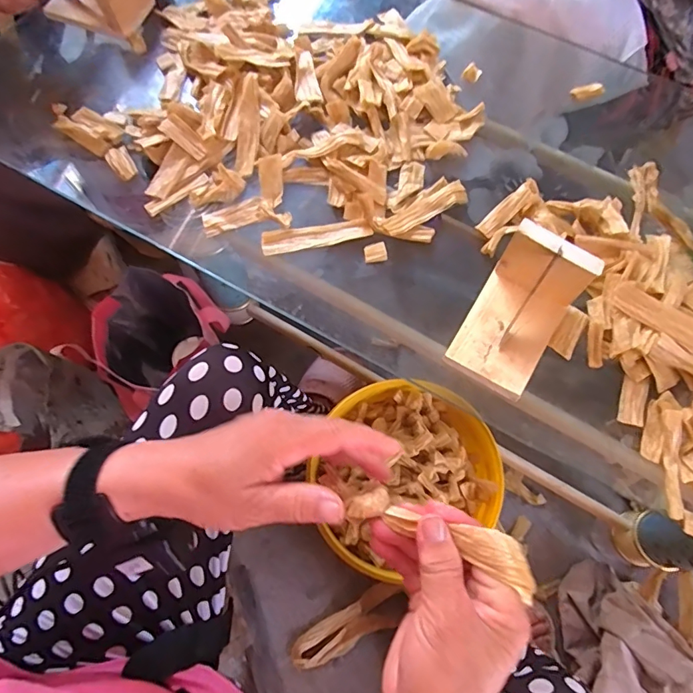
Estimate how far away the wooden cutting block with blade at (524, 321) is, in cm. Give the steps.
Endpoints: (566, 240), (478, 381)
True size ≈ 14.6 cm
Size in the image = sqrt((566 - 478)^2 + (381 - 240)^2) = 166 px
Focal length ≈ 480 px
Distance from the camera = focal length * true size / size in the image = 480 * 14.6 / 166 = 42.2 cm
